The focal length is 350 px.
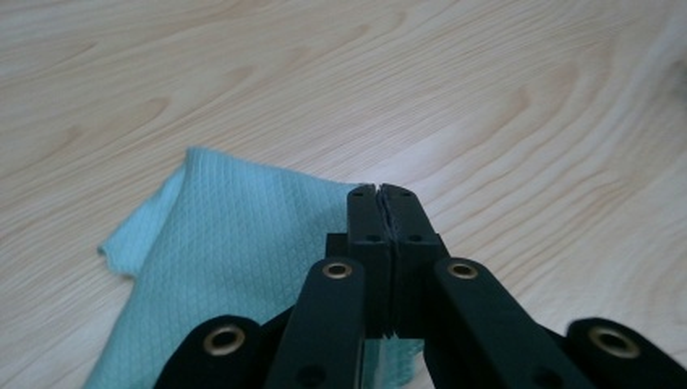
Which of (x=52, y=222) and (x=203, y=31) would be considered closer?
(x=52, y=222)

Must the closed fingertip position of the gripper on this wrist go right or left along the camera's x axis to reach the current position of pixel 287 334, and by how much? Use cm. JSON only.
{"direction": "left", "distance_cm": 1.9}

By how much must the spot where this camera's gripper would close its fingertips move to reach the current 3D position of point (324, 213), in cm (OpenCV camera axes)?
(-1.8, 0.2, 3.9)

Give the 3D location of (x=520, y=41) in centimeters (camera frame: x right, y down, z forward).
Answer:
(12.3, -10.5, 23.9)

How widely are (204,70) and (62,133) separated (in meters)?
0.077

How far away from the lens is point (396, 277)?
0.080 m

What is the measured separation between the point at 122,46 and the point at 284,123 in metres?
0.112

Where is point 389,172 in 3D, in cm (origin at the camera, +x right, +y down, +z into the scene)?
(2.3, -1.0, 17.2)

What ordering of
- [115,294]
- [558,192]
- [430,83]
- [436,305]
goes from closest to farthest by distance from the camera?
[436,305] < [115,294] < [558,192] < [430,83]

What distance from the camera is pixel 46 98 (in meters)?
0.178

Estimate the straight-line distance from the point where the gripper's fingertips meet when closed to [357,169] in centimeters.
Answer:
6.1

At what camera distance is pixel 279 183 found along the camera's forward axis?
0.525ft

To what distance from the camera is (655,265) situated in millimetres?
157

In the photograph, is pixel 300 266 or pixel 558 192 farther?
pixel 558 192

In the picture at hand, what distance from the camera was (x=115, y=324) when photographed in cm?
12.2

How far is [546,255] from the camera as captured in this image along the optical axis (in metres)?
0.155

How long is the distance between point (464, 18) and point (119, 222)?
9.75 inches

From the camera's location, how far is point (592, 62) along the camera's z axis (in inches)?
9.17

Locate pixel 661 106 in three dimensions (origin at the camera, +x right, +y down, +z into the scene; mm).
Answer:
(198, -54, 215)

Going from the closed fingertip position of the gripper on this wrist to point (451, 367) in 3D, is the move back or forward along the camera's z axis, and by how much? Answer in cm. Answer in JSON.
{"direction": "back", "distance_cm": 4.6}

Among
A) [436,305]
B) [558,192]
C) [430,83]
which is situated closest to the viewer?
[436,305]

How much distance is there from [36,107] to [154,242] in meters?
0.112

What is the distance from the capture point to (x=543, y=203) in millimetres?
169

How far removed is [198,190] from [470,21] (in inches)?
8.51

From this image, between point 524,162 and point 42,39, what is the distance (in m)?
0.276

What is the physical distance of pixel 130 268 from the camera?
0.127 m

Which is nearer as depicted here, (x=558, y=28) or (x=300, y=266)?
(x=300, y=266)
